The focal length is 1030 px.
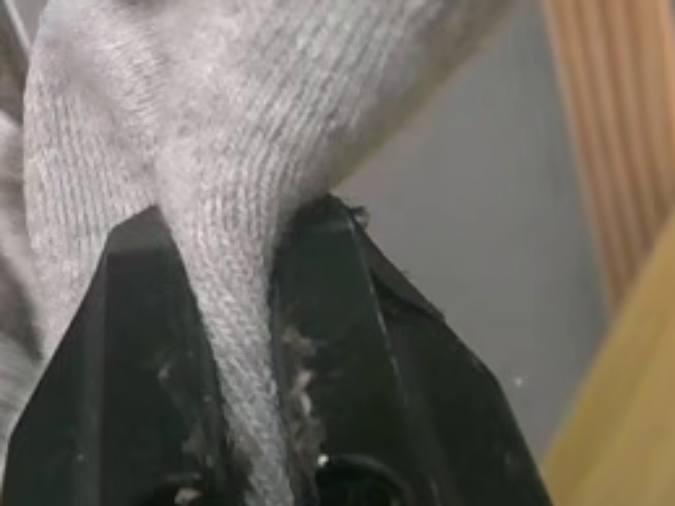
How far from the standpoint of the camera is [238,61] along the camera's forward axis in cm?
8.7

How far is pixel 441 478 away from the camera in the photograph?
2.63 inches

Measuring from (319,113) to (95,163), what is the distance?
2.8 cm

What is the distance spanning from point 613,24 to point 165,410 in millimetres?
353

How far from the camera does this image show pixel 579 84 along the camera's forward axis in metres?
0.405

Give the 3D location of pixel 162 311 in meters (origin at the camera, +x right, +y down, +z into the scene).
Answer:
(-0.013, 0.004, 0.076)

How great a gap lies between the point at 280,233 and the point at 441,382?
0.018m

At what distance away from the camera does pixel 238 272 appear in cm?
7.9

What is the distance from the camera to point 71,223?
103 millimetres

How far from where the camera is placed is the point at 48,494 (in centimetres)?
6.4

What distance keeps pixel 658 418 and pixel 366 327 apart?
0.299m

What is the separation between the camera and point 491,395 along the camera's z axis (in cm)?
7.4

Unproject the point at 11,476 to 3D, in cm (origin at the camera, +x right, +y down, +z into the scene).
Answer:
(-2.2, 1.5, 6.7)

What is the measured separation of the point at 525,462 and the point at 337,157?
3.0cm

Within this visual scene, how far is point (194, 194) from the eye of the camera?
84mm

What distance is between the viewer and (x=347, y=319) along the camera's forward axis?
0.075 metres

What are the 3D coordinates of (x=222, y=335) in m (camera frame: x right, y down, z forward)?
(-0.009, 0.006, 0.077)
